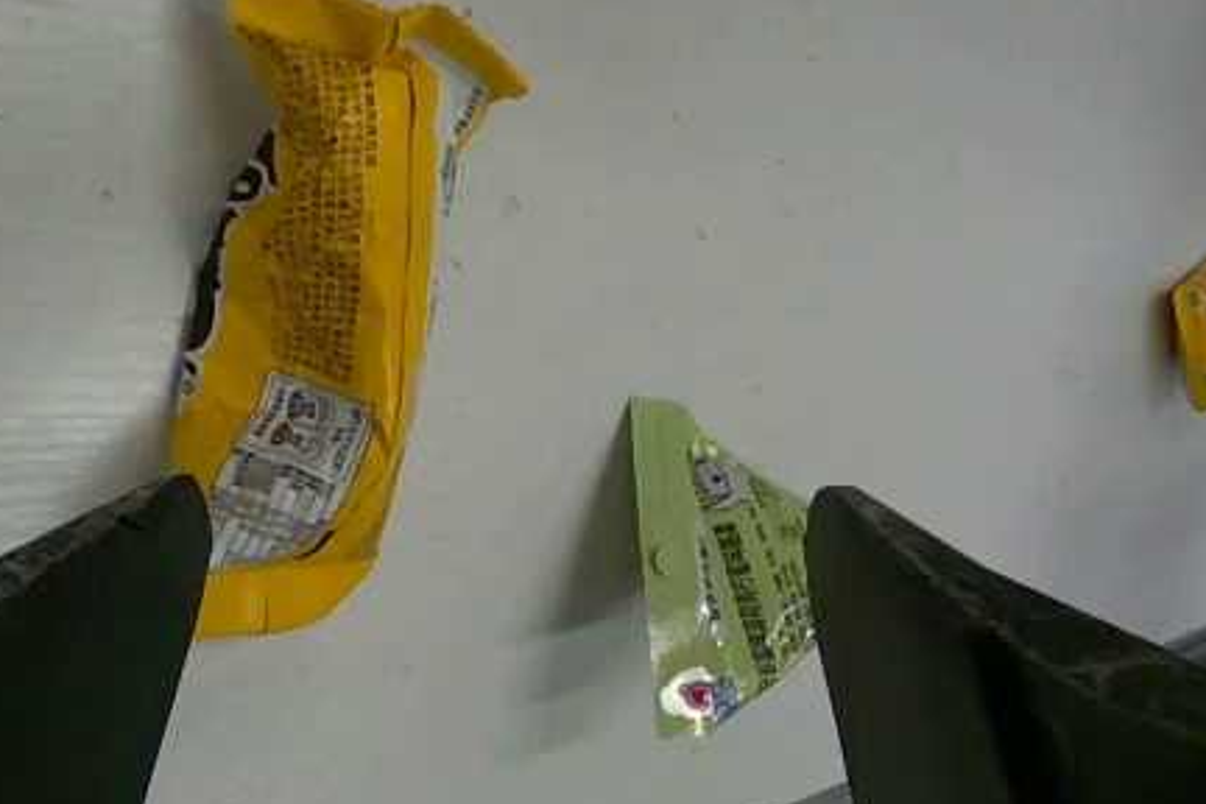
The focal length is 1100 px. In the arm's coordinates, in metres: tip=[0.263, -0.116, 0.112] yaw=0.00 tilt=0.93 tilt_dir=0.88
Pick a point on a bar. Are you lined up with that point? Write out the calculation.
Bar: pixel (316, 291)
Going straight down, the gripper lands at: (240, 401)
Offset right in the picture ≈ 0.010 m
Offset up in the picture ≈ 0.022 m
Picture right, in the arm's axes = (cos(yaw), sin(yaw)) = (cos(0.00), sin(0.00)) = (1.000, 0.000)
Picture up, in the arm's axes = (-sin(yaw), cos(yaw)) = (0.000, 1.000)
Move = offset right × picture right + offset up × picture up = 0.010 × (1.000, 0.000) + 0.022 × (0.000, 1.000) = (0.010, 0.022) m
Goal = tip + move = (0.263, -0.116) + (0.010, 0.022) = (0.273, -0.094) m
Distance to move = √(0.010² + 0.022²) = 0.024 m
Lined up (within 0.02 m)? 0.024 ≥ 0.02, so no
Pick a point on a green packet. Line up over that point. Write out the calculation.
Green packet: pixel (716, 556)
Going straight down, the gripper lands at: (240, 401)
Offset right in the picture ≈ 0.127 m
Offset up in the picture ≈ -0.061 m
Picture right, in the arm's axes = (cos(yaw), sin(yaw)) = (cos(0.00), sin(0.00)) = (1.000, 0.000)
Picture up, in the arm's axes = (-sin(yaw), cos(yaw)) = (0.000, 1.000)
Move = offset right × picture right + offset up × picture up = 0.127 × (1.000, 0.000) + (-0.061) × (0.000, 1.000) = (0.127, -0.061) m
Goal = tip + move = (0.263, -0.116) + (0.127, -0.061) = (0.390, -0.177) m
Distance to move = √(0.127² + (-0.061)²) = 0.141 m
Lined up before the move (within 0.02 m)? 0.141 ≥ 0.02, so no
